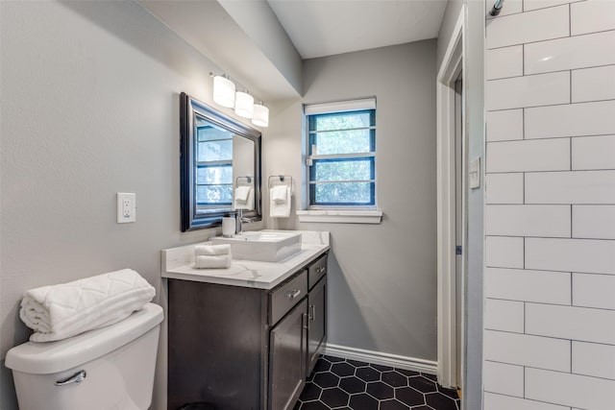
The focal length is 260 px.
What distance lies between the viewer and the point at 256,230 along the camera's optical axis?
2.04 meters

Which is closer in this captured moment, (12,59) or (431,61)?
(12,59)

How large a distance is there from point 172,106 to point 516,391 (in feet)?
5.81

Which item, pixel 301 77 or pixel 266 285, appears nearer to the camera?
pixel 266 285

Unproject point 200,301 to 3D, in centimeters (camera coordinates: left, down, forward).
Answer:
(49, 44, 119)

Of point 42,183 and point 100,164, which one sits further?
point 100,164

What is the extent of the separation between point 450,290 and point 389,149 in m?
1.03

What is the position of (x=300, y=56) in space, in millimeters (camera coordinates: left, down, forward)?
(57, -1175, 2055)

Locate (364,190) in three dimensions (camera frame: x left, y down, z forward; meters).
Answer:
(-0.46, -0.12, 2.08)

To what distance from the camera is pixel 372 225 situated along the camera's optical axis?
1.92 meters

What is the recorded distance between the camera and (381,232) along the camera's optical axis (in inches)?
75.0

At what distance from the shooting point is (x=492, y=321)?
2.80 ft

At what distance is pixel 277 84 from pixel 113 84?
1.08 meters

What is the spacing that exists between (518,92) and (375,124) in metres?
1.25

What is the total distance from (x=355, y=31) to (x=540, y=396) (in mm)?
2041

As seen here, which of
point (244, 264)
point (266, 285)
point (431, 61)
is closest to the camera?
point (266, 285)

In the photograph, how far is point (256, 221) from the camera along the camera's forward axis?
203 cm

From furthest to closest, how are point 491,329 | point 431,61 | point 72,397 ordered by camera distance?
point 431,61
point 491,329
point 72,397

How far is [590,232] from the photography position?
0.76m

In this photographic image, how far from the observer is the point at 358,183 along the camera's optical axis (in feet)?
6.88

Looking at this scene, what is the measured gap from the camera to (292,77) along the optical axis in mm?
1906

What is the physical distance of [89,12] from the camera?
0.93 m

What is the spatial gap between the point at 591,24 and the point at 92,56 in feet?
5.31
